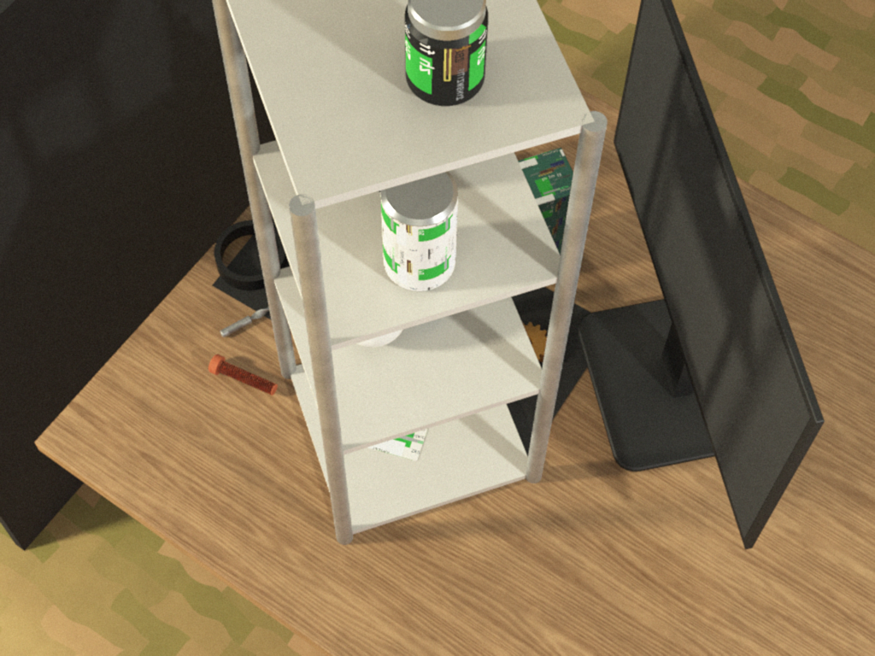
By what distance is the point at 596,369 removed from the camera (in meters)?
1.895

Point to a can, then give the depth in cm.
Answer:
(420, 231), 129.7 cm

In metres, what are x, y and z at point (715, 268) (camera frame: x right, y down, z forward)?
(0.286, -0.061, 1.568)

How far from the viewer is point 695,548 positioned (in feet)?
5.904

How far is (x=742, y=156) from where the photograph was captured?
3.006 m

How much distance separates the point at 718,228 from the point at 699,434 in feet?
1.303

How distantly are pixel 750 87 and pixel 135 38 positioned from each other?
4.830 feet

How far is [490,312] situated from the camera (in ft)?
5.439

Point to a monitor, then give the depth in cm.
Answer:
(701, 300), 163.8 cm

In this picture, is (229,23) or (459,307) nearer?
(229,23)

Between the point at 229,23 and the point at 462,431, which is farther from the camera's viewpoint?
the point at 462,431

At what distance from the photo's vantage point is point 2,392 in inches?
88.65

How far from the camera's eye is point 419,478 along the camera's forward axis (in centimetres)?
182.5

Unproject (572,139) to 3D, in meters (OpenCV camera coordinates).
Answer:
(0.182, -0.255, 2.068)

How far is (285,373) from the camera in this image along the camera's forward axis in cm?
188.4

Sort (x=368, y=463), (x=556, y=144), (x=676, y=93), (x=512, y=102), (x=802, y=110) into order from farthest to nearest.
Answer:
1. (x=802, y=110)
2. (x=556, y=144)
3. (x=368, y=463)
4. (x=676, y=93)
5. (x=512, y=102)

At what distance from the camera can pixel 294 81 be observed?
3.959ft

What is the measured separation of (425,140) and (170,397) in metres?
0.806

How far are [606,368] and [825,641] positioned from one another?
414 millimetres
